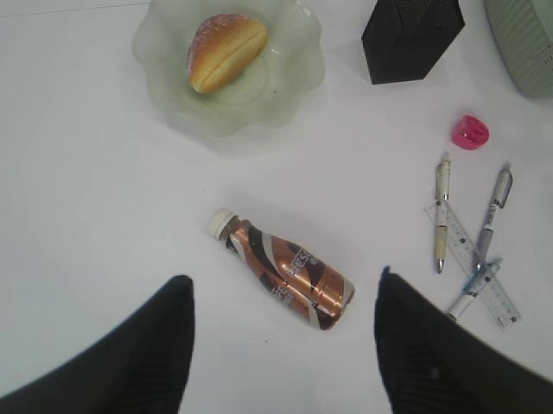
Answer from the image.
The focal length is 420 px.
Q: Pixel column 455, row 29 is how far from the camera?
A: 18.2 inches
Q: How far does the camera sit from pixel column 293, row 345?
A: 17.9 inches
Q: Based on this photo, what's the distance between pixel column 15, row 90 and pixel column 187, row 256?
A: 11.3 inches
